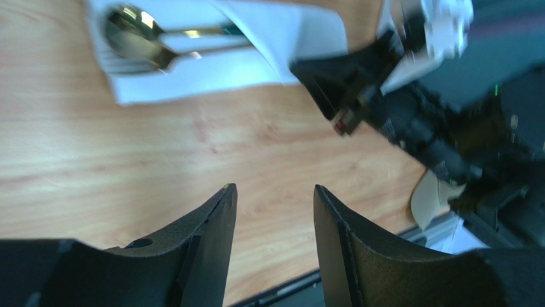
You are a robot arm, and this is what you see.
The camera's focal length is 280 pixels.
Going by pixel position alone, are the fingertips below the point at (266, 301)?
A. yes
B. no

B

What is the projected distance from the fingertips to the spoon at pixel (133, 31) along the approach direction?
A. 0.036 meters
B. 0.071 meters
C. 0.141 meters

C

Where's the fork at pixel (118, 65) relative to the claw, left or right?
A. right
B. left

B

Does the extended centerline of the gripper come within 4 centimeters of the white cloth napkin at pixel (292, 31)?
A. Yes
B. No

A

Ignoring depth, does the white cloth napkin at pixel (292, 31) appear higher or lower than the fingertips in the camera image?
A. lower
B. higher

B

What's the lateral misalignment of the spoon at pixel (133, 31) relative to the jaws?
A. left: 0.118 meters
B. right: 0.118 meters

A

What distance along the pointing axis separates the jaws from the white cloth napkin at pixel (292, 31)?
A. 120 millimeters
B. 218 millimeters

B

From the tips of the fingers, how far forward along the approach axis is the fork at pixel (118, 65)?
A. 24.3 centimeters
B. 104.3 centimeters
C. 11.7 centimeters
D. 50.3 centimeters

C

